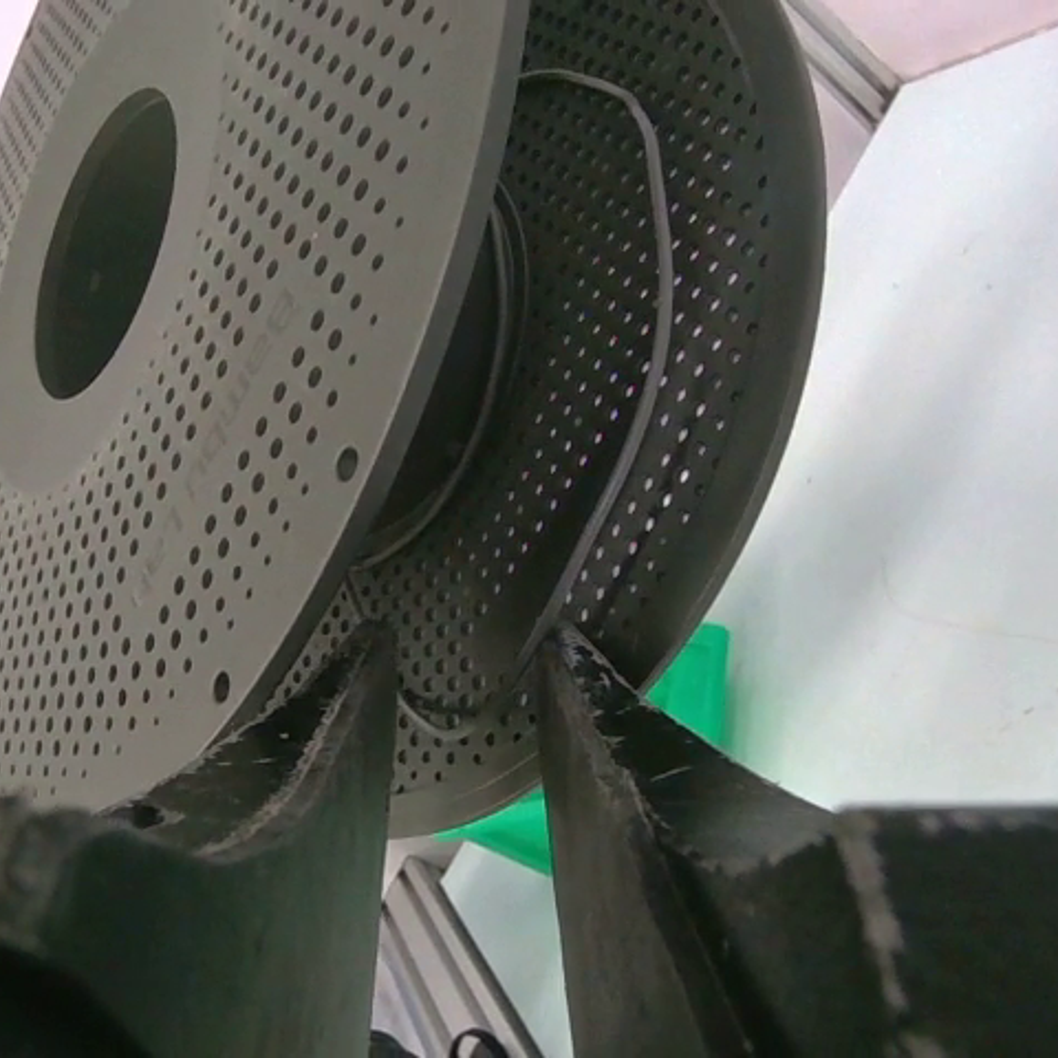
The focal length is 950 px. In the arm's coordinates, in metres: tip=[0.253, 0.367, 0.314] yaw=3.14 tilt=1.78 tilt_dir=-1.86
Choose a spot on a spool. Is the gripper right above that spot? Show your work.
Spool: at (607, 497)
Spot straight below the gripper: (464, 641)
Offset right in the picture ≈ 0.030 m
Offset up in the picture ≈ 0.008 m
Picture right, in the arm's axes = (cos(yaw), sin(yaw)) = (cos(3.14), sin(3.14)) = (-1.000, 0.002)
Picture up, in the arm's axes = (-sin(yaw), cos(yaw)) = (-0.002, -1.000)
Move = offset right × picture right + offset up × picture up = 0.030 × (-1.000, 0.002) + 0.008 × (-0.002, -1.000) = (-0.030, -0.008) m
New position = tip + move = (0.253, 0.367) + (-0.030, -0.008) = (0.223, 0.359) m
Length of the move = √((-0.030)² + (-0.008)²) = 0.031 m
Lined up (within 0.02 m)? 0.031 ≥ 0.02, so no
